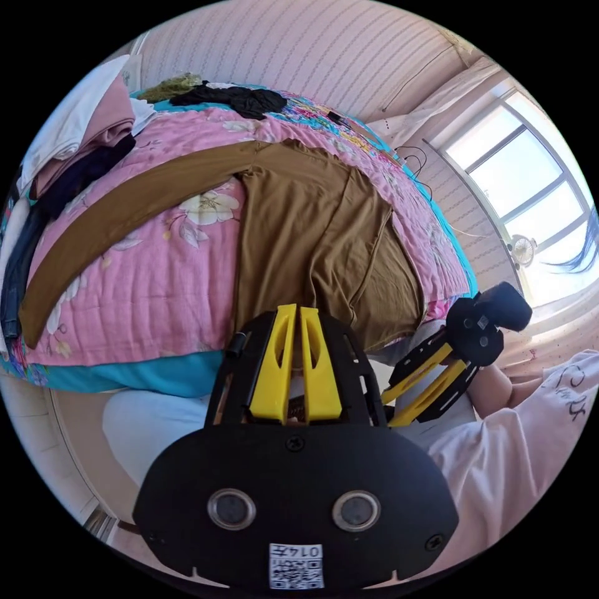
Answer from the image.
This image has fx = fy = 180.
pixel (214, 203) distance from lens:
21.8 centimeters.
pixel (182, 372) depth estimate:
17.6 centimeters.
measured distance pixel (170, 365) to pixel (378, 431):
22.0 centimeters.
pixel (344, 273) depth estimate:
27.2 centimeters.
